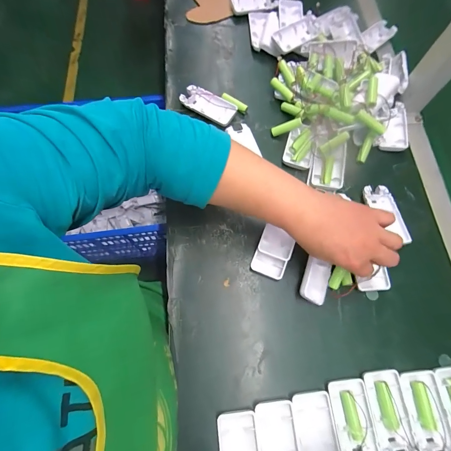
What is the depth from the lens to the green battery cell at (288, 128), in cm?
44.1
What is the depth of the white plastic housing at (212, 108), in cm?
45.7
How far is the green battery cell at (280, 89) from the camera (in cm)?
46.1
